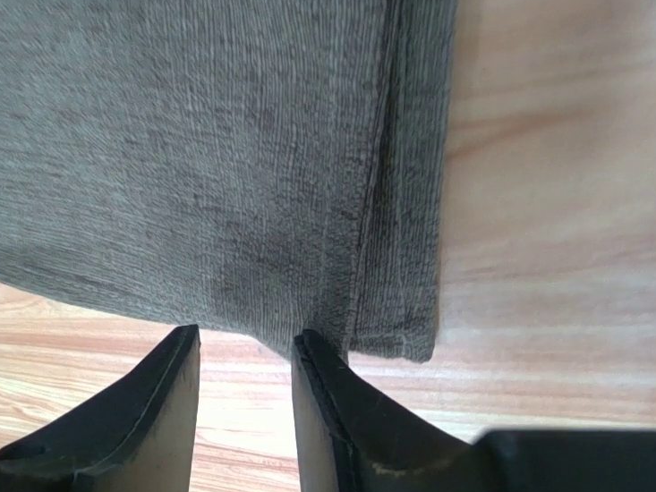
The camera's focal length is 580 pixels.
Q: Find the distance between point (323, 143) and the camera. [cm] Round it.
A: 12 centimeters
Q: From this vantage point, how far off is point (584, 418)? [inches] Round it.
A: 6 inches
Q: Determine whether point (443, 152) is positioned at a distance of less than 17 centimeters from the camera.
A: Yep
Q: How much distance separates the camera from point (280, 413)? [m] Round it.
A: 0.20 meters
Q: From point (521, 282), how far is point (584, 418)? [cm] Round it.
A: 5 centimeters
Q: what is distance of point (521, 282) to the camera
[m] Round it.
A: 0.13 meters
